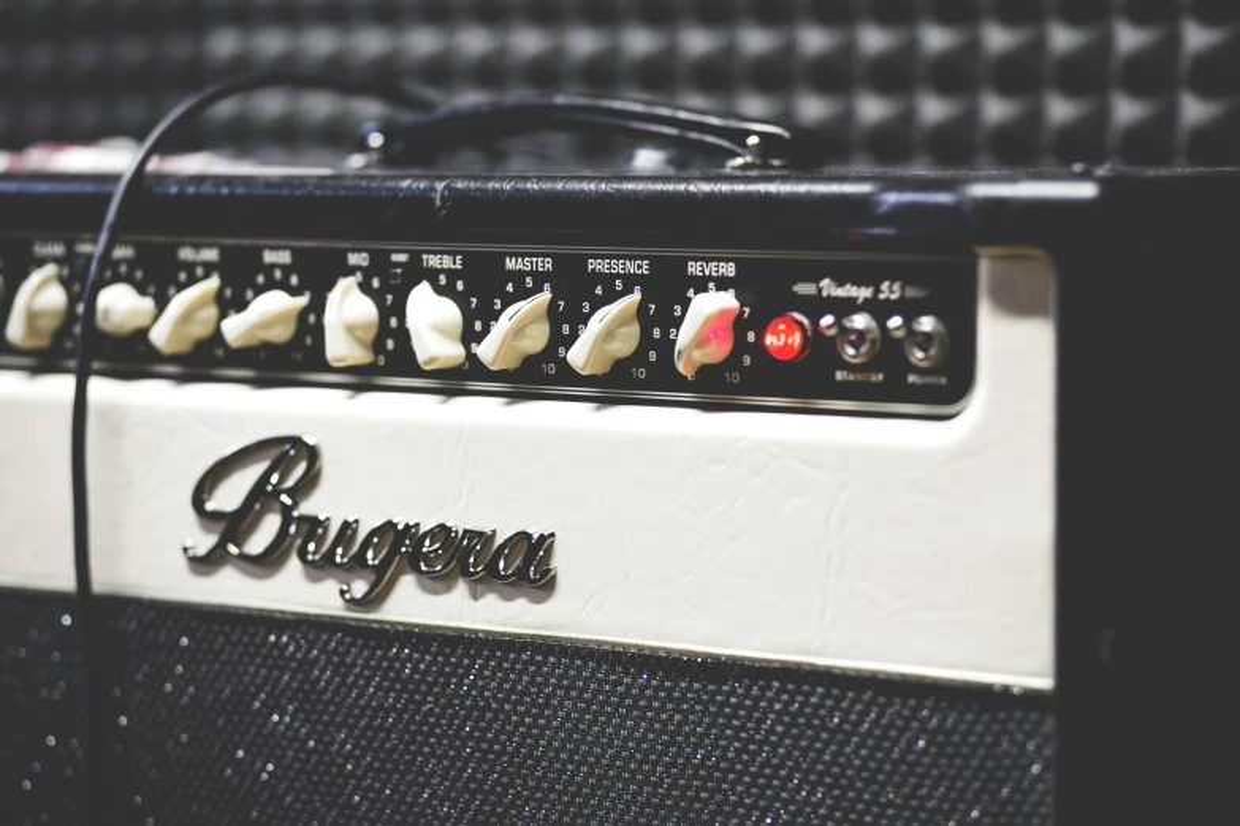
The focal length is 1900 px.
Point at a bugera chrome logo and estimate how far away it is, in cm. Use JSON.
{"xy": [342, 546], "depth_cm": 84.5}
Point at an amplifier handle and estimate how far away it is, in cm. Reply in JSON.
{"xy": [581, 117], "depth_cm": 89.8}
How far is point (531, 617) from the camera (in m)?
0.820
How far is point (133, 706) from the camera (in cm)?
88.4
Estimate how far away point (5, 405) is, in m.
0.914
